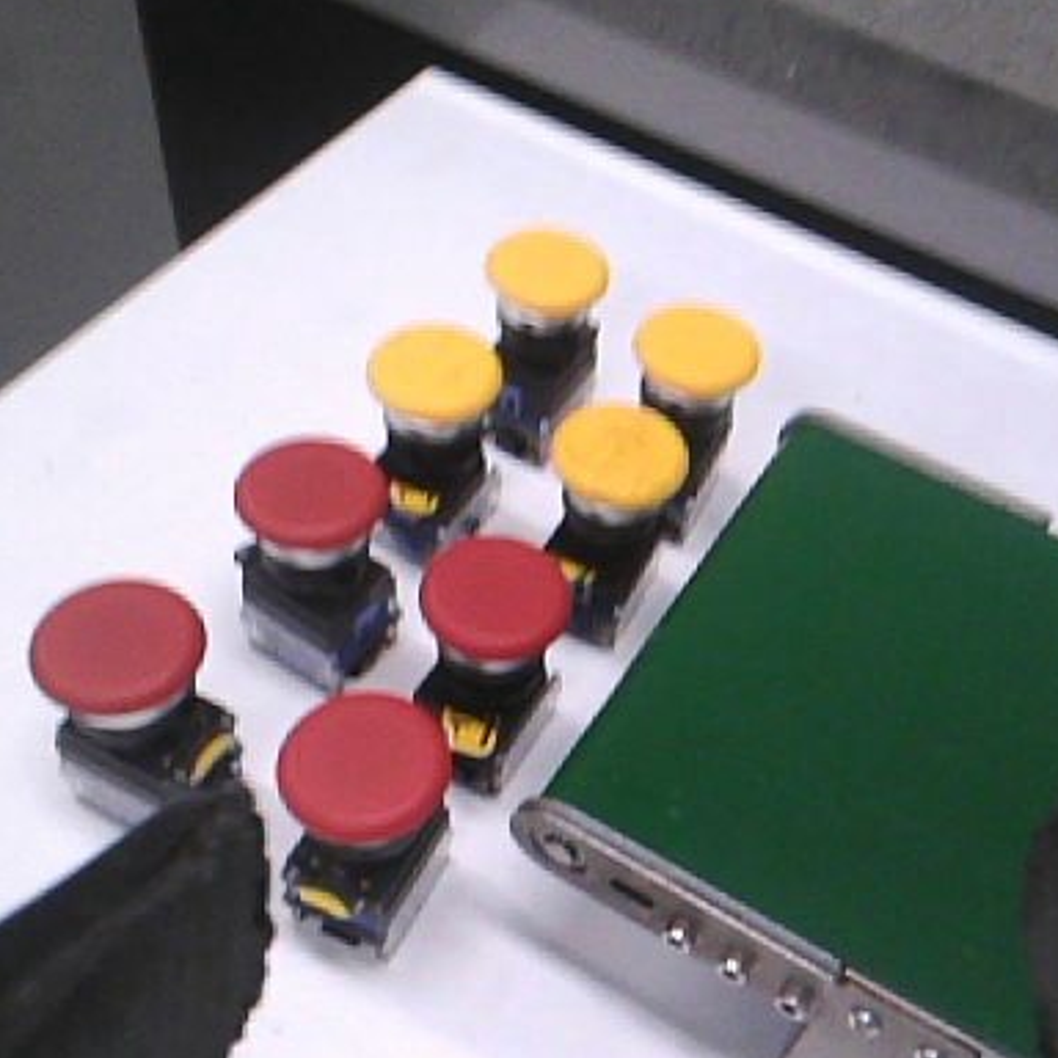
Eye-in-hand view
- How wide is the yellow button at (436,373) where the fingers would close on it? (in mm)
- 38 mm
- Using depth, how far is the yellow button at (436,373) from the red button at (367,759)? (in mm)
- 126 mm
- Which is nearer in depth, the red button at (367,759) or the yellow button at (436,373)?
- The red button
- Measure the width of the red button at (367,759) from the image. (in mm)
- 37 mm
